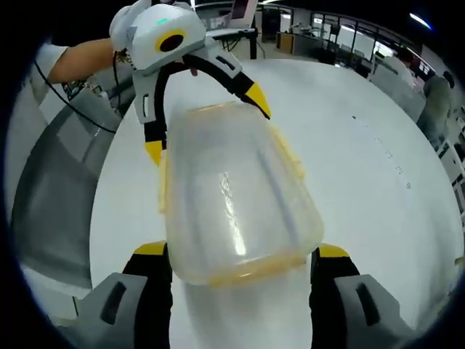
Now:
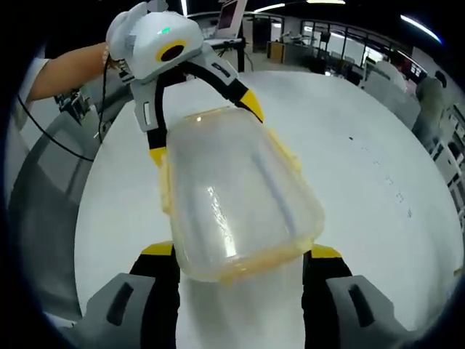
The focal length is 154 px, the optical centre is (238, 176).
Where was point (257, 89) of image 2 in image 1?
[267, 76]
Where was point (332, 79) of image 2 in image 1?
[341, 71]
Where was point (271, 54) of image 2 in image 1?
[280, 45]
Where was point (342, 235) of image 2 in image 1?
[346, 193]
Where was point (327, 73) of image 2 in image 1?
[336, 64]
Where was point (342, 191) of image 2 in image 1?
[345, 159]
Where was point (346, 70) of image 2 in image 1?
[355, 63]
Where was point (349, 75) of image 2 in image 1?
[358, 68]
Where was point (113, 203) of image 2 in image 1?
[140, 166]
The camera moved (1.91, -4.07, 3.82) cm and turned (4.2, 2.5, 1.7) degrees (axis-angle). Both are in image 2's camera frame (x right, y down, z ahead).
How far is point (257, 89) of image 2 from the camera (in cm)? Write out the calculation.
In image 1: (267, 76)
Lens distortion: too large to triangulate
Estimated depth: about 41.0 cm
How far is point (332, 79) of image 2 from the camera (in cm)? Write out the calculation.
In image 1: (341, 71)
Lens distortion: too large to triangulate
Estimated depth: about 59.9 cm
